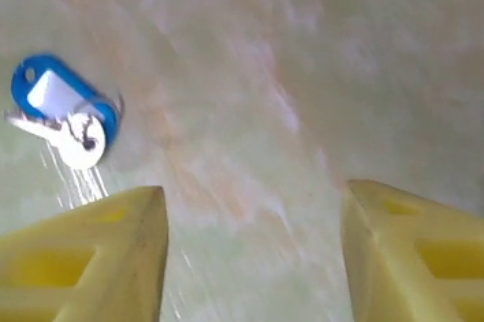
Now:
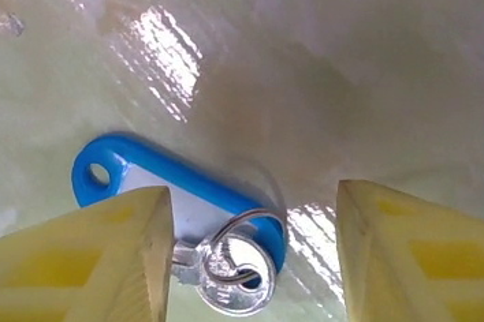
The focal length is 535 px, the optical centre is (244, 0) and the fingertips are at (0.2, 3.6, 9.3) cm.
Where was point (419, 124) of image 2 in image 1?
[199, 76]
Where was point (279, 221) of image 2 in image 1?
[116, 114]
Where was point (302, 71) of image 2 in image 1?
[152, 39]
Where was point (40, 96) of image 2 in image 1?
[13, 27]
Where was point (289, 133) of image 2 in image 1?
[136, 68]
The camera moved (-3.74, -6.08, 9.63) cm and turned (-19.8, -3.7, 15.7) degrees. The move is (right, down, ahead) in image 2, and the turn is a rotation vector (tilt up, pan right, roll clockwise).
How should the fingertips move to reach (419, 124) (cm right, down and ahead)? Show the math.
Same point in image 1: (199, 76)
Lens distortion: small
Corrected for the turn = (199, 76) rotated by (19.8, 3.7, -15.7) degrees = (230, -104)
Disparity in y = -104 − 124 = -228 px
Pixels from centre = -104 − 0 = -104 px
Depth = (focal length × move down − pixels from centre × move ahead) ÷ disparity = (535 × (-6.08) − (-104) × 9.63) ÷ (-228) = (-3252.8 − (-1001.52)) ÷ (-228) = -2251.28 ÷ (-228) = 9.9 cm
Right of the camera = (x − centre x) × depth ÷ focal length = (419 − 244) × 9.9 ÷ 535 = 3.2 cm
Down from the camera = (y − centre y) × depth ÷ focal length = (124 − 0) × 9.9 ÷ 535 = 2.3 cm
From the fingertips = (right, down, depth) − fingertips = (3.2, 2.3, 9.9) − (0.2, 3.6, 9.3) = (3.0, -1.3, 0.6) cm
Would closing now pinch that exact spot? maybe
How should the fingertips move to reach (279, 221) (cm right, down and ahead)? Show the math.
Same point in image 1: (116, 114)
Lens distortion: small
Corrected for the turn = (116, 114) rotated by (19.8, 3.7, -15.7) degrees = (164, -46)
Disparity in y = -46 − 221 = -267 px
Pixels from centre = -46 − 0 = -46 px
Depth = (focal length × move down − pixels from centre × move ahead) ÷ disparity = (535 × (-6.08) − (-46) × 9.63) ÷ (-267) = (-3252.8 − (-442.98)) ÷ (-267) = -2809.82 ÷ (-267) = 10.5 cm
Right of the camera = (x − centre x) × depth ÷ focal length = (279 − 244) × 10.5 ÷ 535 = 0.7 cm
Down from the camera = (y − centre y) × depth ÷ focal length = (221 − 0) × 10.5 ÷ 535 = 4.3 cm
From the fingertips = (right, down, depth) − fingertips = (0.7, 4.3, 10.5) − (0.2, 3.6, 9.3) = (0.5, 0.7, 1.2) cm
Would closing now pinch that exact spot? maybe
